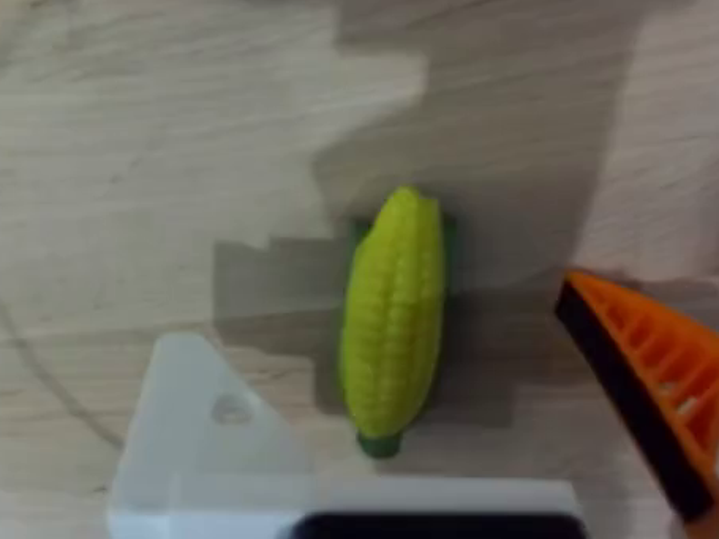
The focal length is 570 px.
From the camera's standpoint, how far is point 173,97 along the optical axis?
190mm

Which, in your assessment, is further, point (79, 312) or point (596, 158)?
point (79, 312)

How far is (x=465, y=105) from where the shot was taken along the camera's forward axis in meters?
0.188

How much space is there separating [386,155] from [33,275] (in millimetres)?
144

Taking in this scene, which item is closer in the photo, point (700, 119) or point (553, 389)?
point (700, 119)

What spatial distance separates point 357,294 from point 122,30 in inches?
4.58

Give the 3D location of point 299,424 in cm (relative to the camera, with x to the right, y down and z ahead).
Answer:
(-2.4, 6.3, 23.1)

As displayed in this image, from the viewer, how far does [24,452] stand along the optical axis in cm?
24.3

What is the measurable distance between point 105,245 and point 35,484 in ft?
0.411

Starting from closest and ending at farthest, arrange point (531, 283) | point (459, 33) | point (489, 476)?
point (459, 33) < point (531, 283) < point (489, 476)

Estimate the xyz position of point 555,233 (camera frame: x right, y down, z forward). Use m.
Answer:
(0.065, -0.012, 0.201)

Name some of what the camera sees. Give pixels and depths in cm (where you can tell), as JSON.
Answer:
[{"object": "bare white angular plastic holder", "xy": [214, 443]}, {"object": "small yellow-green toy corn vegetable", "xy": [395, 320], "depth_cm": 18.0}]

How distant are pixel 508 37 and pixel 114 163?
13.7 centimetres

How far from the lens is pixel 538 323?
21.2cm

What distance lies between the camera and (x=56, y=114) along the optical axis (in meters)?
0.193

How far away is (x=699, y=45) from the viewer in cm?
18.0

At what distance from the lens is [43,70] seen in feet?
0.618

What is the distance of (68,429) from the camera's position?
0.778 ft
